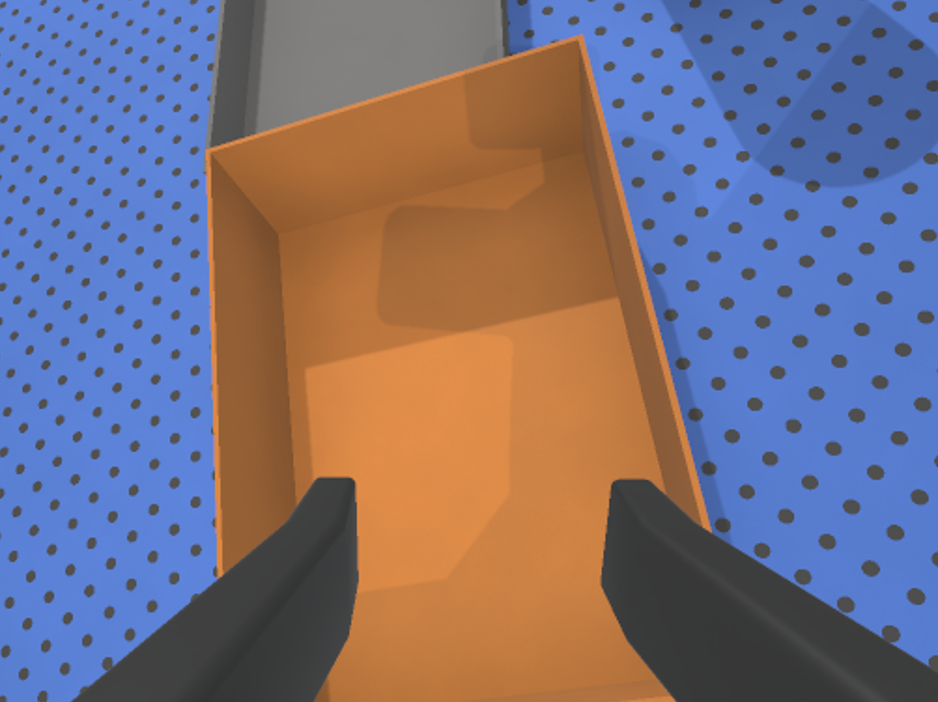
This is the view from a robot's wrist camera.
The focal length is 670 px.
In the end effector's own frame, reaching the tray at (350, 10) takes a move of 4.9 centimeters to the left, 14.9 centimeters up and 31.5 centimeters forward.
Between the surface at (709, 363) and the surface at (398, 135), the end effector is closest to the surface at (709, 363).
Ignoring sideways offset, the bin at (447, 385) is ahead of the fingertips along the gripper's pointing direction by 17.6 centimeters.
